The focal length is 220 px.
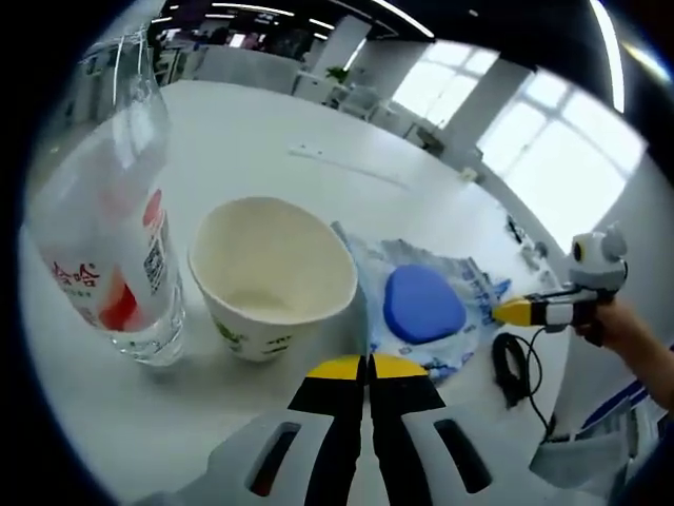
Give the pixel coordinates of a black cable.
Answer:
(513,364)

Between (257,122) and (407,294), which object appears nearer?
(407,294)

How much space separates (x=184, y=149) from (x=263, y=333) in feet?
0.986

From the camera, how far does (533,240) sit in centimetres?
176.1

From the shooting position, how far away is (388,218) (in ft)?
1.059

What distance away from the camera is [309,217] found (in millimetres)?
109

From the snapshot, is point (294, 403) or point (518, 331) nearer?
point (294, 403)

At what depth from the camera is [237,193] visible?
0.677 ft

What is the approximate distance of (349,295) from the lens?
0.091 metres

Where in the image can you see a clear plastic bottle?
(111,232)

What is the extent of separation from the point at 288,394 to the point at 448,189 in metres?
0.750

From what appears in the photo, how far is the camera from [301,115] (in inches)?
20.09

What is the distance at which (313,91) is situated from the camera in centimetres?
222.5

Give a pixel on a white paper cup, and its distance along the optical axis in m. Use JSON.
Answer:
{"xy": [274, 276], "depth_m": 0.126}

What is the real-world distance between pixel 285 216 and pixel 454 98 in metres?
3.516

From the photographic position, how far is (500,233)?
735 mm

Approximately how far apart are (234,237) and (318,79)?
3.108 m

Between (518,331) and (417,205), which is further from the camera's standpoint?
(417,205)

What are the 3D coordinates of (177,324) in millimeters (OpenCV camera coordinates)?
(-90, 32, 80)

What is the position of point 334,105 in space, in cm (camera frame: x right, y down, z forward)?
(-33.5, -207.5, 249.1)
